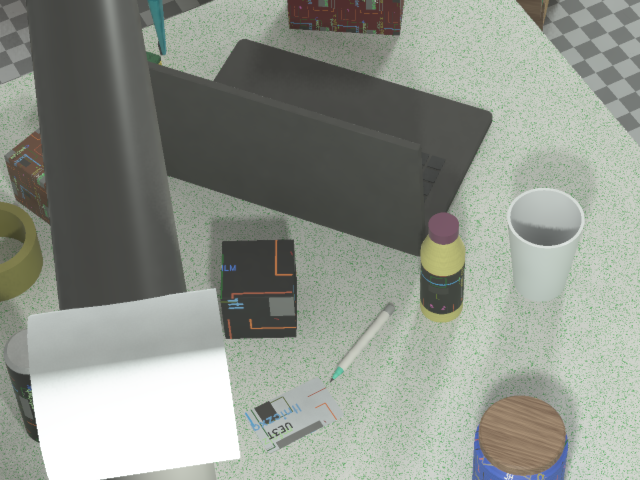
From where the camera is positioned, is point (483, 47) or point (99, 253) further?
point (483, 47)

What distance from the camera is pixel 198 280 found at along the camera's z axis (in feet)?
6.31

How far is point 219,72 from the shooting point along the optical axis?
208.6 cm

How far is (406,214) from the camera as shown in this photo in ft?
6.12

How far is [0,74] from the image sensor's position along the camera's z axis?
3.18m

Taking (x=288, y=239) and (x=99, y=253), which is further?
(x=288, y=239)

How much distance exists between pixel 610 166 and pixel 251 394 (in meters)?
0.48

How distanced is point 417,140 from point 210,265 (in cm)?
27.3

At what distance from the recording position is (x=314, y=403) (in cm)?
182.3

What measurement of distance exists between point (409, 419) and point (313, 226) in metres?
0.26

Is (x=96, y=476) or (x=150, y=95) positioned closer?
(x=96, y=476)

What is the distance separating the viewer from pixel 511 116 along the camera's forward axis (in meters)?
2.05

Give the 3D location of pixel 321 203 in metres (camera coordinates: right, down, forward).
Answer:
(0.002, -0.038, 1.919)

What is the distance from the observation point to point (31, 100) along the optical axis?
2086 mm

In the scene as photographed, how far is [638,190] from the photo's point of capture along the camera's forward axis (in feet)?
6.48

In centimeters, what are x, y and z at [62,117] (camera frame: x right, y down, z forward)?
(-15.7, -7.5, 111.6)

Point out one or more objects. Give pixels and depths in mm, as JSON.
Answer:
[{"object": "bottle", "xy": [442, 269], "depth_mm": 1806}, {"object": "laptop", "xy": [316, 147], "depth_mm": 1830}]

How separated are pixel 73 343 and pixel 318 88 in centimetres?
111.9
